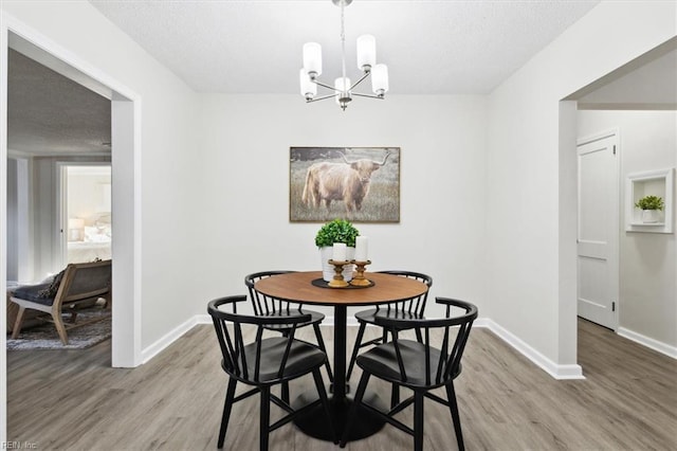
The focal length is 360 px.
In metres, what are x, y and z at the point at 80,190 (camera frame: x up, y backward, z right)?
(0.75, -7.63, -5.48)

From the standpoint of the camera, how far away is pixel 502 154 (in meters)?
3.67

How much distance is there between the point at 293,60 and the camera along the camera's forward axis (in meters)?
3.17

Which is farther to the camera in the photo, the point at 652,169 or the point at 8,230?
the point at 8,230

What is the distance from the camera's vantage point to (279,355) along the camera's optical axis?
192 cm

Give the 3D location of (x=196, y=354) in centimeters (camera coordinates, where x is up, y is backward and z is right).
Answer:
(-112, -312, -124)

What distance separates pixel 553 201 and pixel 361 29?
1995 mm

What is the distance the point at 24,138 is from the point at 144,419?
5.71 m

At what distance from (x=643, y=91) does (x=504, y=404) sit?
2.73 metres

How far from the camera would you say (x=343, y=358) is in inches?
84.7

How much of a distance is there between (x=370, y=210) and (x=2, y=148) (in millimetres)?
3015

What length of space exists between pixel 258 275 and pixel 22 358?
212 centimetres

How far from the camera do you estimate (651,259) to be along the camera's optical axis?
134 inches

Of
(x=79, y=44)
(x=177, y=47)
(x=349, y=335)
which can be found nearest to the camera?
(x=79, y=44)

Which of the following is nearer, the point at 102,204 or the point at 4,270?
the point at 4,270

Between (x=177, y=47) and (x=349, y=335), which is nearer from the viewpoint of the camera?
(x=177, y=47)

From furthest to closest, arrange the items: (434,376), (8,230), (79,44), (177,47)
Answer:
(8,230) → (177,47) → (79,44) → (434,376)

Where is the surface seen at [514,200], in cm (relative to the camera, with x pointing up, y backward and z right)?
(24, -345, 169)

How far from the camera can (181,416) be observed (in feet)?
7.03

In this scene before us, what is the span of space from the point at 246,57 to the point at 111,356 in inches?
109

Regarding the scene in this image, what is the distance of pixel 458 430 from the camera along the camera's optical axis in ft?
5.83

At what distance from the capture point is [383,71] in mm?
2246

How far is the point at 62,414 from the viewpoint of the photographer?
7.07 feet
